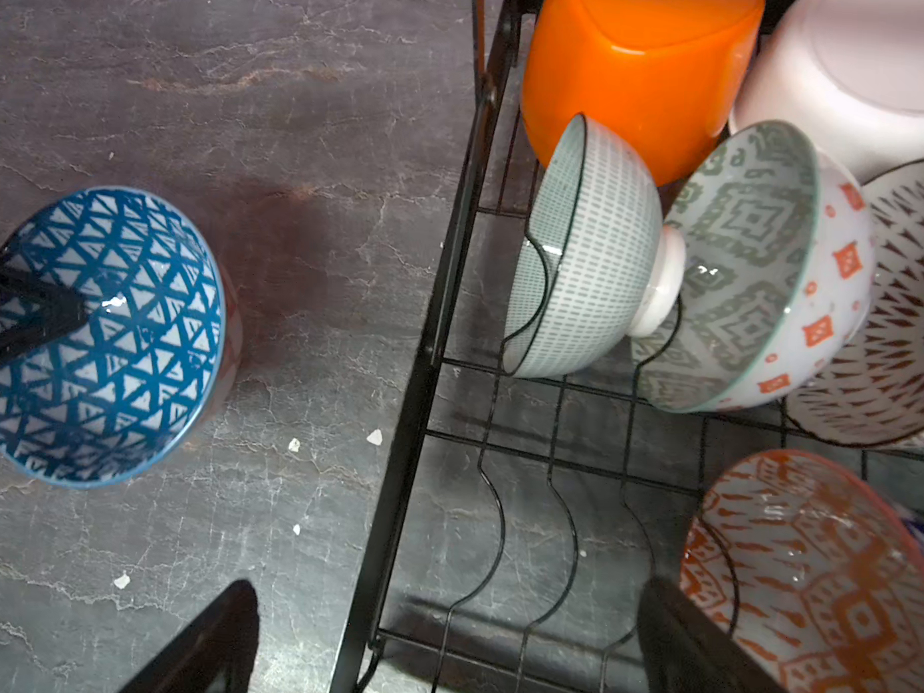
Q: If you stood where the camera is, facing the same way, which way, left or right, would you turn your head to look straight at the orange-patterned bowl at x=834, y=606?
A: right
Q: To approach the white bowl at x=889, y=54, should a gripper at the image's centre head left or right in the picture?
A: right
